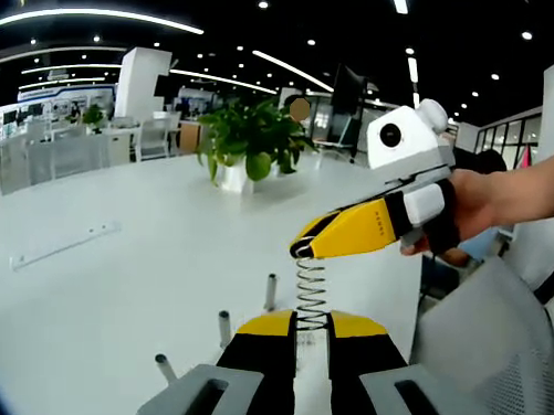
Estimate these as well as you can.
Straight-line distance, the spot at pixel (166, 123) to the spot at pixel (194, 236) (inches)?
Roughly 116.5 inches.

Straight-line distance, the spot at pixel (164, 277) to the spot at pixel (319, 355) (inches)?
Roughly 10.1 inches.

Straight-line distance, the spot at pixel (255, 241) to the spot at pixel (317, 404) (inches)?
Roughly 13.6 inches.

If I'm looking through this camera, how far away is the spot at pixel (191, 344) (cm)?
Roughly 22.9 centimetres.

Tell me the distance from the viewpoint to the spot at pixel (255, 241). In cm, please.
Roughly 48.1 centimetres.

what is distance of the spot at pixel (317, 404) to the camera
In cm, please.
Roughly 17.3 centimetres.

